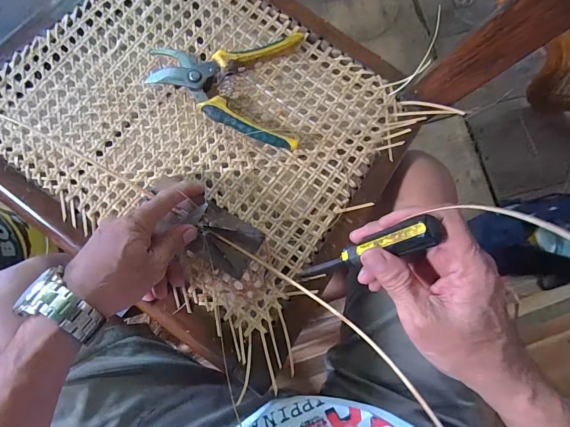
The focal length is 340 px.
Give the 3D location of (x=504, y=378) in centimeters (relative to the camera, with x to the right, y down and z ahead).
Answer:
(14.5, 11.1, 24.2)

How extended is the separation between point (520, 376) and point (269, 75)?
1.199 ft

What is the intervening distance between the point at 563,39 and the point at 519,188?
1.197ft

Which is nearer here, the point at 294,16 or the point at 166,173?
the point at 166,173

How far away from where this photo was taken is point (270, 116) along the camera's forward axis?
39.8 centimetres

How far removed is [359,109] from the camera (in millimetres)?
416

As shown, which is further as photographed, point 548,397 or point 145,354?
point 145,354

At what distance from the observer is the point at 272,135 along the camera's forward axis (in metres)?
0.379

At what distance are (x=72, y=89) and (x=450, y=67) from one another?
409mm

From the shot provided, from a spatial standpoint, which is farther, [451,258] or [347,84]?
[347,84]

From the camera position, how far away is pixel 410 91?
0.410m

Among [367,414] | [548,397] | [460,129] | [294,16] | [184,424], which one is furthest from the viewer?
[460,129]

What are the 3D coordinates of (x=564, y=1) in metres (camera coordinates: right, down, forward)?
(0.203, -0.156, 0.270)

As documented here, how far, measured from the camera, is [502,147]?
0.966m

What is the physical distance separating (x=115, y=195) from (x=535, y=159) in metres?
1.007

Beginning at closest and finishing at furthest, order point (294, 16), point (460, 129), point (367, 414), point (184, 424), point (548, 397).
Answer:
point (548, 397) < point (367, 414) < point (184, 424) < point (294, 16) < point (460, 129)

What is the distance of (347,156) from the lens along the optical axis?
1.331 ft

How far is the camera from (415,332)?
0.250m

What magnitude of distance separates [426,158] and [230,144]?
244mm

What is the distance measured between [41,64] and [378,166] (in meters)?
0.409

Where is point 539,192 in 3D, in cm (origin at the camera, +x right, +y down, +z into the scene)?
(63.0, -5.3, 91.6)

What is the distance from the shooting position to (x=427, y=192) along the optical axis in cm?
42.2

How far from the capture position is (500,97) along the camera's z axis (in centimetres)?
94.4
